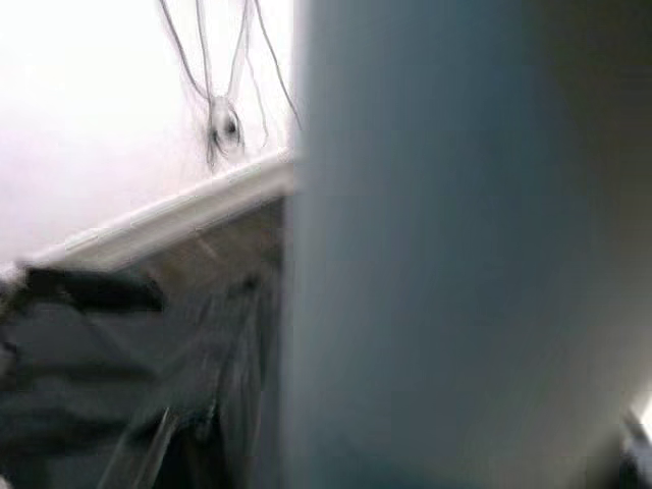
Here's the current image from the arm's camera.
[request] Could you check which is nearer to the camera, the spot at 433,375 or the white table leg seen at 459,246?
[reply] the white table leg seen at 459,246
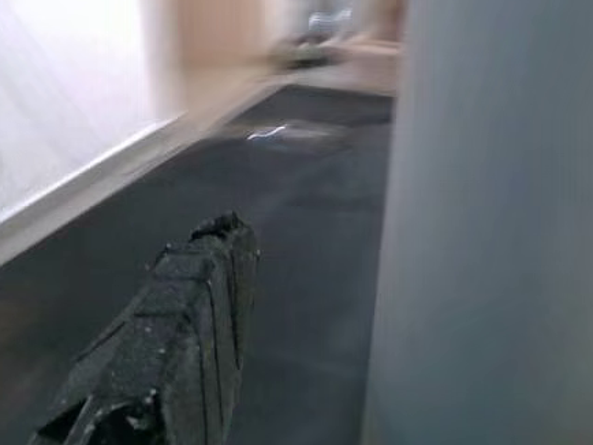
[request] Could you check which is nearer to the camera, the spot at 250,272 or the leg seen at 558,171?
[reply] the leg seen at 558,171
